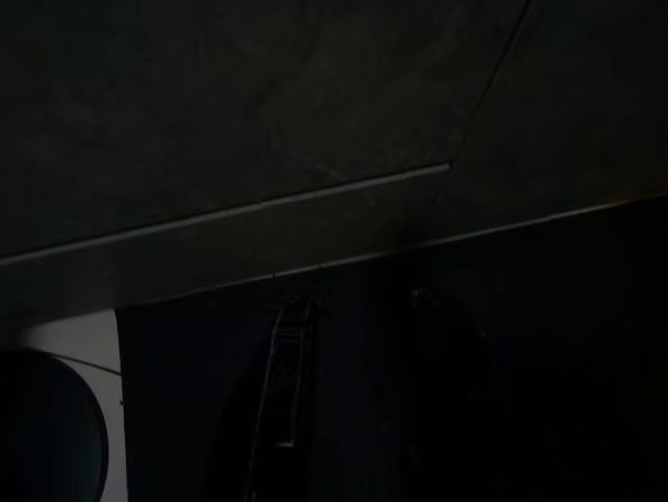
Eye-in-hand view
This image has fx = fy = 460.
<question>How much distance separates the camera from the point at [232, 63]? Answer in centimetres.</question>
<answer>23.4 centimeters</answer>
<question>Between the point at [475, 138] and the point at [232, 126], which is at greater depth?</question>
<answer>The point at [475, 138]</answer>
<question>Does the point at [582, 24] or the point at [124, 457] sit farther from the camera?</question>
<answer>The point at [124, 457]</answer>
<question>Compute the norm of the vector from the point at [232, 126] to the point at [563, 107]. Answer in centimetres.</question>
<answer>24.8 centimeters</answer>
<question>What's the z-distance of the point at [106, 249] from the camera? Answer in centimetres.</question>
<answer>43.0 centimeters</answer>
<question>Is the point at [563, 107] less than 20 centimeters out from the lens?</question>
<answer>No</answer>
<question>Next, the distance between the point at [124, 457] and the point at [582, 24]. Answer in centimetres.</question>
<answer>71.2 centimeters</answer>
